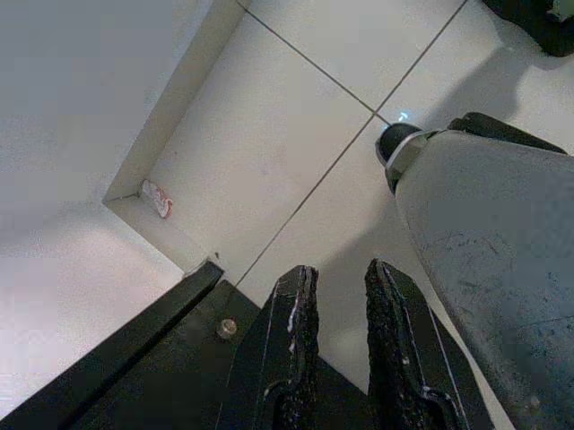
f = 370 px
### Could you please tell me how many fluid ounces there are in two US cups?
16 US fluid ounces

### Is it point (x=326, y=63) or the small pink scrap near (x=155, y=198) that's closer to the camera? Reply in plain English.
The closer one is point (x=326, y=63).

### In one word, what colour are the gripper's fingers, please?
Black

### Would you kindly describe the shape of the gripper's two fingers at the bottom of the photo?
Long and tapered

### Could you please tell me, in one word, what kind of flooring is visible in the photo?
Tile

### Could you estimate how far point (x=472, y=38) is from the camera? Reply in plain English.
The depth is 53.1 cm.

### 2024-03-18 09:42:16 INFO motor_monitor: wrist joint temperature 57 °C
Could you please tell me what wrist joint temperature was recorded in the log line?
The recorded wrist joint temperature was 57 °C.

